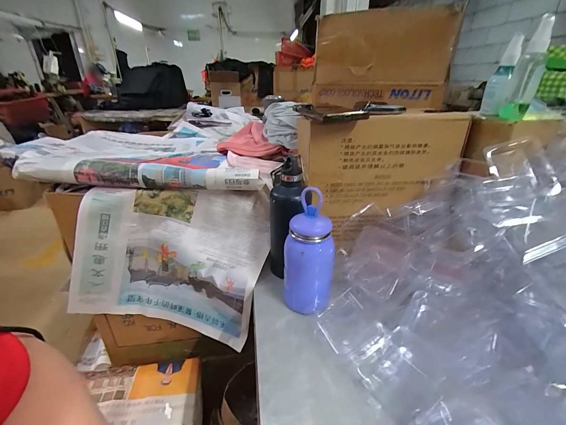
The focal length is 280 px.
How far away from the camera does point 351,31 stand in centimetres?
68.3

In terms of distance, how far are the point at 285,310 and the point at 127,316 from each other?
1.360 feet

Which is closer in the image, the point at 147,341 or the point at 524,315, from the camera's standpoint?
the point at 524,315

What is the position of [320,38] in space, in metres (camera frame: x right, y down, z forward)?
(0.092, -0.431, 0.685)

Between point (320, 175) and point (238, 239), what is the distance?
19.8 centimetres

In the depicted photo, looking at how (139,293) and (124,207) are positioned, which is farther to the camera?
(139,293)

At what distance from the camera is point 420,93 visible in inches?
25.83

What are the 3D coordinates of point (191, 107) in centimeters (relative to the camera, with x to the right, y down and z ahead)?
(-49.7, -56.4, 148.9)

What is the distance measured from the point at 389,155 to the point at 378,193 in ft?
0.239

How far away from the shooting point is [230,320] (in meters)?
0.533

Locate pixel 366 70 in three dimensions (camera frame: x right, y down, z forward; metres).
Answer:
(0.209, -0.354, 0.688)

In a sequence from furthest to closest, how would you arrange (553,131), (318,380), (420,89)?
1. (420,89)
2. (553,131)
3. (318,380)

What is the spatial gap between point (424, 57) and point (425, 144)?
0.353 meters

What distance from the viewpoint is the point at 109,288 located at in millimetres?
537

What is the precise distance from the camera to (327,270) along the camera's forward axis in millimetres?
425

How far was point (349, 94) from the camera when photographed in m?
0.712

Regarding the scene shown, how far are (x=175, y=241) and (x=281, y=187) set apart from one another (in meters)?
0.240

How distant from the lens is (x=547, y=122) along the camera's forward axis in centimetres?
42.5

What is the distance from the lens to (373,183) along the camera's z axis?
51.3cm

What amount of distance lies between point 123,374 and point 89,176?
1.471 ft

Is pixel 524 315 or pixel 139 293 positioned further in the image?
pixel 139 293

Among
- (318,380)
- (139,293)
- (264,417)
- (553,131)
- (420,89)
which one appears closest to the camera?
(264,417)

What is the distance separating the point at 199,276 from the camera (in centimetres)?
51.9
